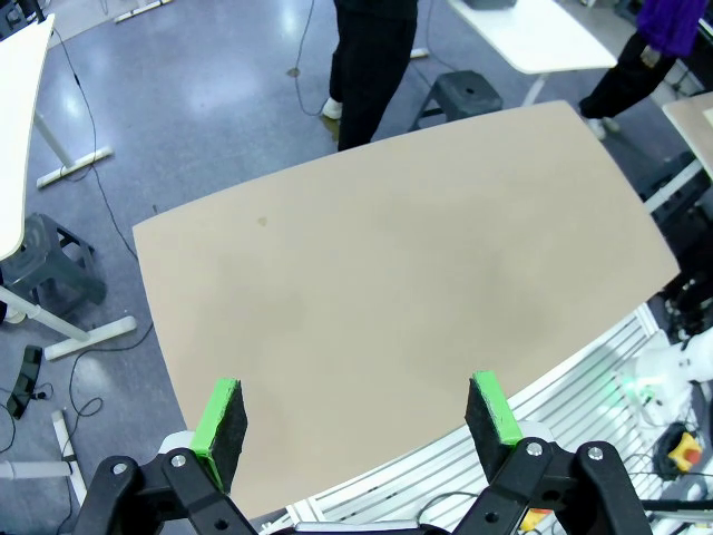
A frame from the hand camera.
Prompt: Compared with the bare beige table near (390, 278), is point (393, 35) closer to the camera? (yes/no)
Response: No

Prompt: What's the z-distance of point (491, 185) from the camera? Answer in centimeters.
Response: 85.4

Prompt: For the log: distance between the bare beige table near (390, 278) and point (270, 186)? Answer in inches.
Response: 12.1

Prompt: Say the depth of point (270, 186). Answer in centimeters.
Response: 80.0

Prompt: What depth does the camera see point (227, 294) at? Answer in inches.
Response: 27.9

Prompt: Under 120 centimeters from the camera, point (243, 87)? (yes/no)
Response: No

